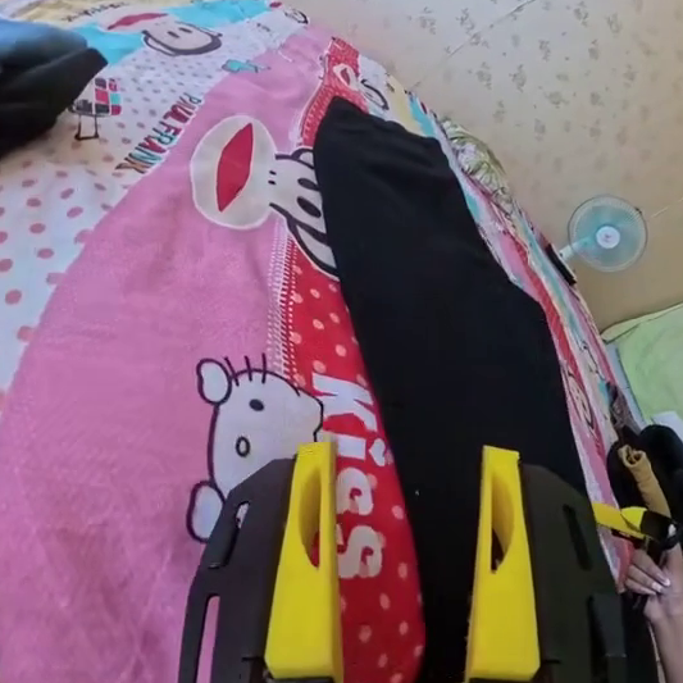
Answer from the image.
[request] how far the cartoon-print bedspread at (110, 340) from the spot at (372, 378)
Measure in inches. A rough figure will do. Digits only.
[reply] 7
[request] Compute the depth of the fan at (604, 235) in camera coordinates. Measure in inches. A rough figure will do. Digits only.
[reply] 65
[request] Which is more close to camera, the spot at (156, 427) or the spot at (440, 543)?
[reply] spot at (156, 427)
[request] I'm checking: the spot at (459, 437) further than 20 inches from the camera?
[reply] no
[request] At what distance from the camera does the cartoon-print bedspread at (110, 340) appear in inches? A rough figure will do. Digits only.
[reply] 7
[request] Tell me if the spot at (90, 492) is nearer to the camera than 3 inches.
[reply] no
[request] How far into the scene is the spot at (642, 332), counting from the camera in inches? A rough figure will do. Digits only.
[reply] 93
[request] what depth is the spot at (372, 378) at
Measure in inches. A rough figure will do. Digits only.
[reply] 11
